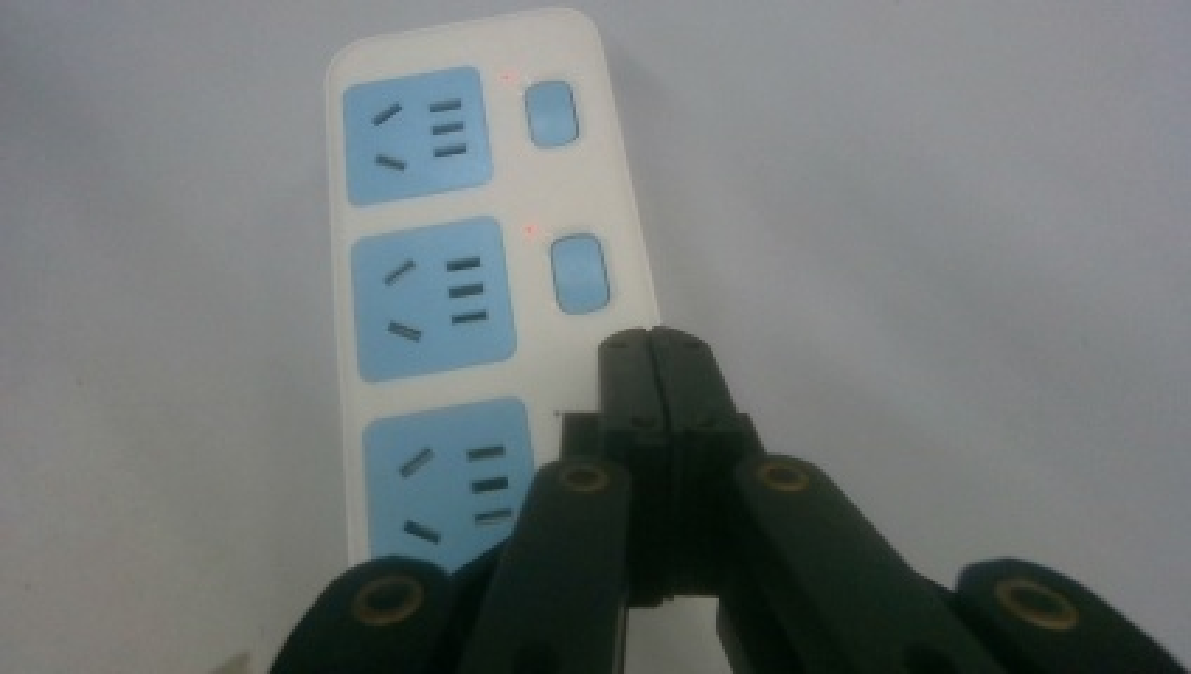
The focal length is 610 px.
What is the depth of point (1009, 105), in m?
0.177
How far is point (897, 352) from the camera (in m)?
0.158
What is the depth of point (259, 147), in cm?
17.9
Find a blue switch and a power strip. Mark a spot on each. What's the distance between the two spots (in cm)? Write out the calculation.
Blue switch: pixel (577, 254), depth ≈ 13.6 cm
Power strip: pixel (492, 262), depth ≈ 13.6 cm
Gap across the image ≈ 1.9 cm
Depth gap = 13.6 - 13.6 = 0.0 cm
Total distance = √(gap across the image² + depth gap²) = √(1.9² + 0.0²) = 1.9 cm
